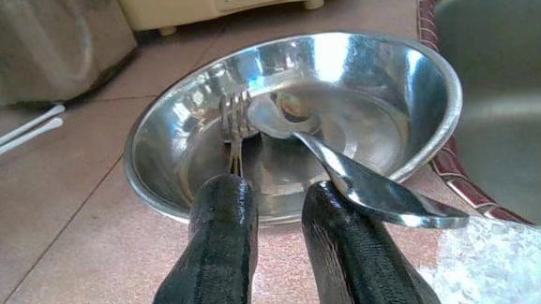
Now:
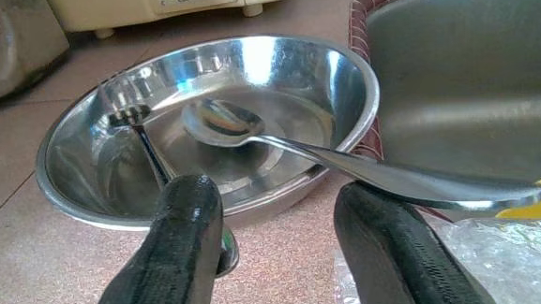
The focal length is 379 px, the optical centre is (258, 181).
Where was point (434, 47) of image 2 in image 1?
[508, 34]
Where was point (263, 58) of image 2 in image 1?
[336, 55]
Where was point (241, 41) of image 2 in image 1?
[312, 38]
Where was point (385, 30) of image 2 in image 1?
[454, 19]
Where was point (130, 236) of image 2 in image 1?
hidden
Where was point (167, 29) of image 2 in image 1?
[228, 25]
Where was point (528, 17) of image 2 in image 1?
out of view
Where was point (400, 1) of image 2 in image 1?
out of view
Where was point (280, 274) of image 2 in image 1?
hidden
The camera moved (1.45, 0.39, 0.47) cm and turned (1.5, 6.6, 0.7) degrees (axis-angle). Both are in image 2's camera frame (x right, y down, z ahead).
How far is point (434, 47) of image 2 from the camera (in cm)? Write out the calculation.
In image 1: (508, 34)
Lens distortion: small
With the camera's turn undone = (508, 34) rotated by (-1.5, -6.6, -0.7) degrees = (446, 52)
Parallax in x = 446 - 434 = 12 px
Pixels from centre = 446 - 258 = 188 px
Depth = (focal length · move right - pixels from centre · move ahead) / parallax = (379 · 1.45 - 188 · 0.47) / 12 = (549.55 - 88.36) / 12 = 461.19 / 12 = 38.4 cm
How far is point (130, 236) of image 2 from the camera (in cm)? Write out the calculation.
In image 1: hidden, so can't triangulate
Depth by eye ≈ 17.0 cm
